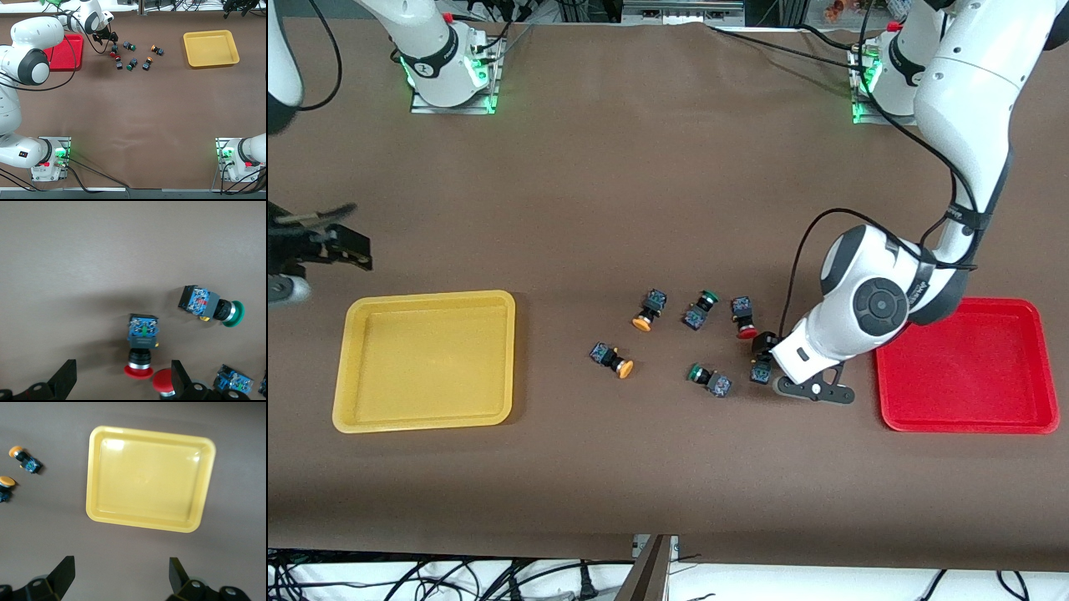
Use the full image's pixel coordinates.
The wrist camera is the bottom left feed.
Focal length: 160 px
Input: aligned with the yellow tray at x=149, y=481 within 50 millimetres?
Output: No
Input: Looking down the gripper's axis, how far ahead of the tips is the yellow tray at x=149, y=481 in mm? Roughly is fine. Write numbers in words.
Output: Three hundred eighteen millimetres
